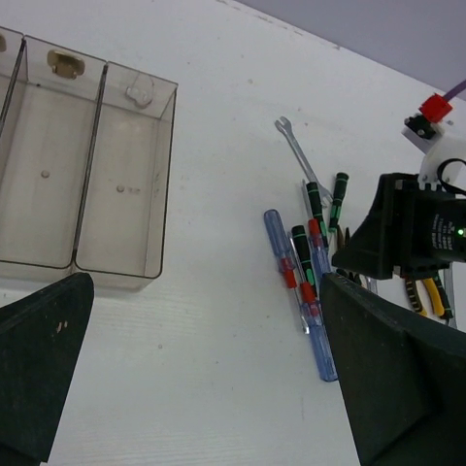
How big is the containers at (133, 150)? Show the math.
Physical size ≈ 21.3 cm
Edge pixels: (117, 273), (144, 73)
Apparent size = √((144 − 117)² + (273 − 73)²) = 202 px
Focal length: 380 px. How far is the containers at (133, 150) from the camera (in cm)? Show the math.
Distance from the camera = focal length × physical size / apparent size = 380 × 21.3 / 202 = 40.1 cm
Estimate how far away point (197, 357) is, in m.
0.397
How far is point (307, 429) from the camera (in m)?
0.423
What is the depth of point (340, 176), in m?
0.557
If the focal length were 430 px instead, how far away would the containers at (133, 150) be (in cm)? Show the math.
Distance from the camera = focal length × physical size / apparent size = 430 × 21.3 / 202 = 45.3 cm
